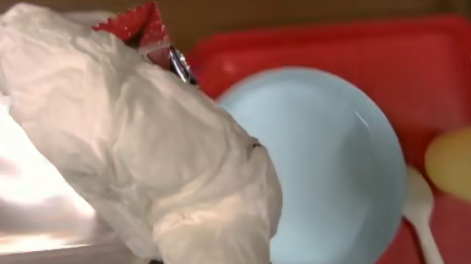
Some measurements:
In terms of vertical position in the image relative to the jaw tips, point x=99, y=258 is further down.
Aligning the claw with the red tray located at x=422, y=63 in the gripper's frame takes 0.191 m to the right and 0.044 m down.
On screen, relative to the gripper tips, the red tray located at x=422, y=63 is higher.
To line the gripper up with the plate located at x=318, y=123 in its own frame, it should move 0.092 m to the right and 0.088 m down.
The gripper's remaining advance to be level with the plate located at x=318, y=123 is 0.197 m.
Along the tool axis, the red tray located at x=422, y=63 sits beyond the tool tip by 0.230 m.
